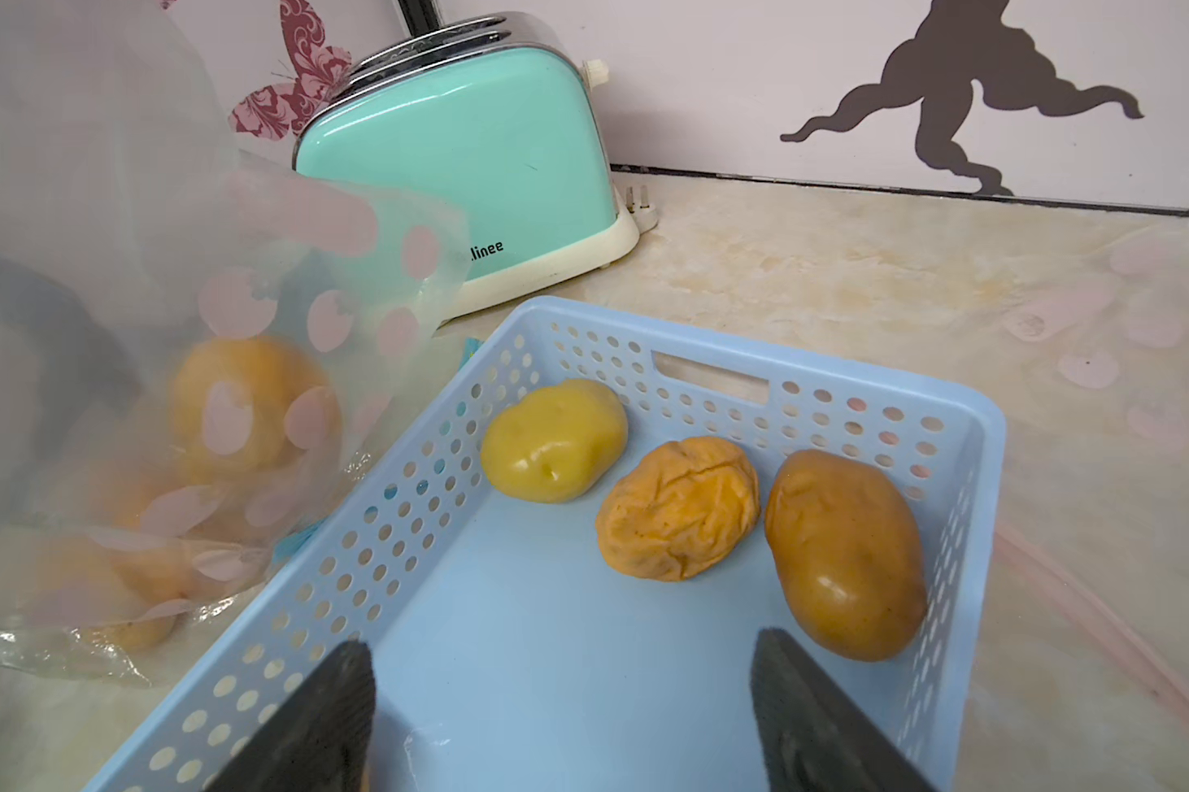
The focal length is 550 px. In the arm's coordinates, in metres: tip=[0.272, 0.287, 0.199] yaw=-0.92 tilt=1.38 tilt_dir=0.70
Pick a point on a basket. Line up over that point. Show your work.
Basket: at (900, 394)
Spot straight below the gripper: below the picture
Error right in the picture: about 0.124 m
Error up in the picture: about 0.137 m
Picture right, in the arm's axes = (cos(yaw), sin(yaw)) = (cos(-0.92), sin(-0.92)) = (0.606, -0.796)
Picture up, in the arm's axes = (-sin(yaw), cos(yaw)) = (0.796, 0.606)
Move = error right * picture right + error up * picture up = 0.124 * (0.606, -0.796) + 0.137 * (0.796, 0.606) = (0.184, -0.016) m
Goal = tip + move = (0.272, 0.287) + (0.184, -0.016) = (0.456, 0.271) m
Distance to move = sqrt(0.184^2 + (-0.016)^2) = 0.185 m
Lined up already (within 0.02 m)? 0.185 >= 0.02, so no
